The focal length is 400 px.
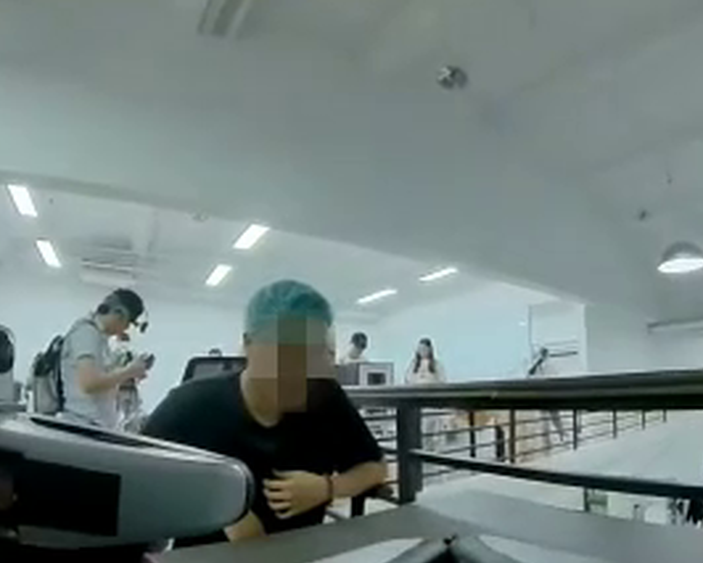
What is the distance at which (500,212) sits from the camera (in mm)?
3913

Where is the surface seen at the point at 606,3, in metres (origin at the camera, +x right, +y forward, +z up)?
(1.704, 2.280, 2.116)

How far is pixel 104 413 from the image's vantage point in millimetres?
1900

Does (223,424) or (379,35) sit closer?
(223,424)

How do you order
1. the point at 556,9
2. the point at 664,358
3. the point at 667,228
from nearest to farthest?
1. the point at 556,9
2. the point at 667,228
3. the point at 664,358

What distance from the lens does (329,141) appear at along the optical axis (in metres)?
3.147

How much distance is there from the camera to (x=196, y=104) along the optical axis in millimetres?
2703

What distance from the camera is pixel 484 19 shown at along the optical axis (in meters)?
2.686

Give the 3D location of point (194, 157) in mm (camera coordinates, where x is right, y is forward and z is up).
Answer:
(-1050, 2671, 824)

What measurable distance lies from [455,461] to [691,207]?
5111 millimetres

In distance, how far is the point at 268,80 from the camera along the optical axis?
294.3cm

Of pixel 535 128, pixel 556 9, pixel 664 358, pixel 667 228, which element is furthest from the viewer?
pixel 664 358

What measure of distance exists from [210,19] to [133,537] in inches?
129.72

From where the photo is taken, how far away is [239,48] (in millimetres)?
2858

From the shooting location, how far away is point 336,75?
3.191 meters

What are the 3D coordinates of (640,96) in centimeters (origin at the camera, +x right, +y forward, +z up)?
(249.4, 290.5, 179.3)

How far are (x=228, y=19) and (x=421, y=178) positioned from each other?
1.954 metres

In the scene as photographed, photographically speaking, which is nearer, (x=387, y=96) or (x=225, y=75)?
(x=225, y=75)

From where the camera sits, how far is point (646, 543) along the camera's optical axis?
40.8 centimetres

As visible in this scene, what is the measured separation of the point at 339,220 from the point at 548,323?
382.9 cm

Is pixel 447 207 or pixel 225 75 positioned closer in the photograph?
pixel 225 75

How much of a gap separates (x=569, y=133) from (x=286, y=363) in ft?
12.810

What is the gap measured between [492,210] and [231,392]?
3.541 meters
